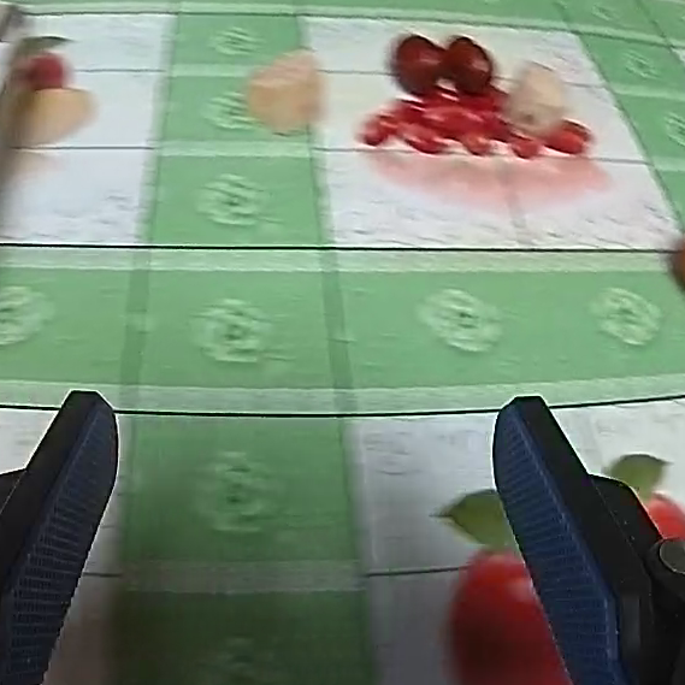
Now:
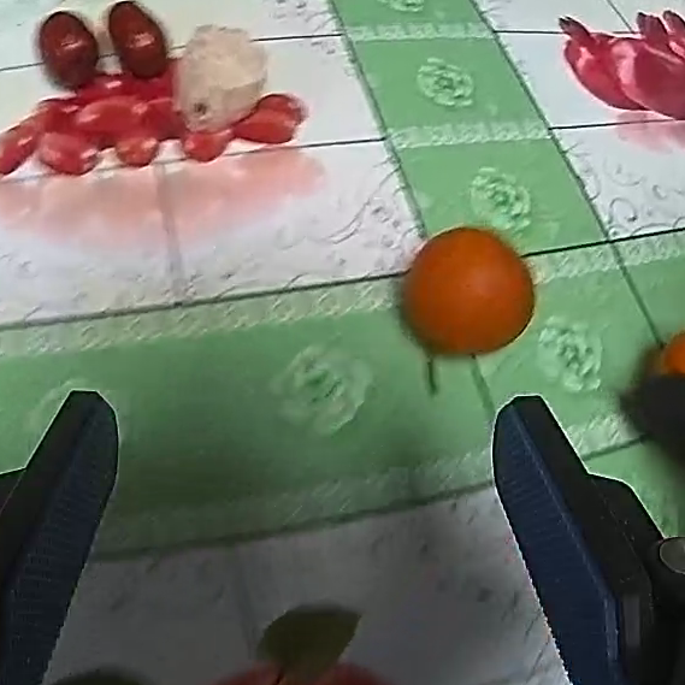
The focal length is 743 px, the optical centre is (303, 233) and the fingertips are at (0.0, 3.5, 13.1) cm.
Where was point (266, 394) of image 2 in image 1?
[591, 315]
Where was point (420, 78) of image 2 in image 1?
[665, 125]
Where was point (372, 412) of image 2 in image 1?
[662, 334]
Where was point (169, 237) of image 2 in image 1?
[511, 204]
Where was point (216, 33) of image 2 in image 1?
[536, 67]
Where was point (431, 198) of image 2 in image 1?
[683, 205]
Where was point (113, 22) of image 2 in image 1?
[453, 51]
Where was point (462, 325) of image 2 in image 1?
out of view
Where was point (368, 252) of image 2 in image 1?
[647, 233]
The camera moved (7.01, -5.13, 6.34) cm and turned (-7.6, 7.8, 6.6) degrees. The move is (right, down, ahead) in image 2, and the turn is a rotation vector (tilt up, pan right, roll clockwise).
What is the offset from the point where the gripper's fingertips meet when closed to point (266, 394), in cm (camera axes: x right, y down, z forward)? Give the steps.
In image 1: (591, 315)
Lens distortion: too large to triangulate
Depth ≈ 17.1 cm
Right of the camera = (x - centre x) * depth / focal length = (266 - 303) * 17.1 / 743 = -0.9 cm
Down from the camera = (y - centre y) * depth / focal length = (394 - 233) * 17.1 / 743 = 3.7 cm
From the fingertips = (right, down, depth) - fingertips = (-0.9, 3.7, 17.1) - (0.0, 3.5, 13.1) = (-0.9, 0.2, 4.0) cm
Would closing now pinch that exact spot? no
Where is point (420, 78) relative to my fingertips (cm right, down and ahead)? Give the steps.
In image 1: (665, 125)
Lens distortion: too large to triangulate
Depth ≈ 24.1 cm
Right of the camera = (x - centre x) * depth / focal length = (420 - 303) * 24.1 / 743 = 3.8 cm
Down from the camera = (y - centre y) * depth / focal length = (78 - 233) * 24.1 / 743 = -5.0 cm
From the fingertips = (right, down, depth) - fingertips = (3.8, -5.0, 24.1) - (0.0, 3.5, 13.1) = (3.8, -8.5, 11.0) cm
Would closing now pinch that exact spot? no
